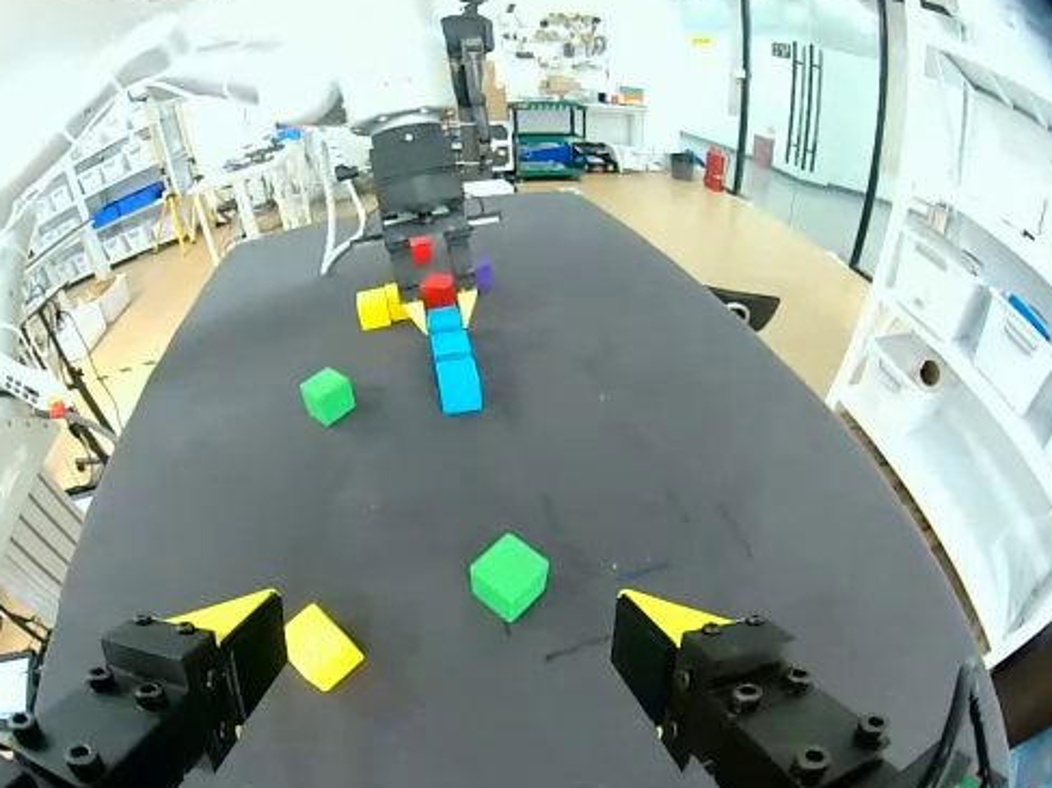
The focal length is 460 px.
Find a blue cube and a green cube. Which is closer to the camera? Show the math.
Blue cube: at (459, 378), depth: about 33.9 cm
Green cube: at (510, 571), depth: about 22.3 cm
Comparison: 22.3 < 33.9
Closer to the camera: green cube
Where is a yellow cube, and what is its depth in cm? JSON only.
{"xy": [325, 653], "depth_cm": 19.5}
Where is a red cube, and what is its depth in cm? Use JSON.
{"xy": [439, 286], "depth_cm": 45.2}
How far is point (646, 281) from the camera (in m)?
0.503
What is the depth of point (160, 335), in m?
2.138
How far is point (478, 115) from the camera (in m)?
2.179
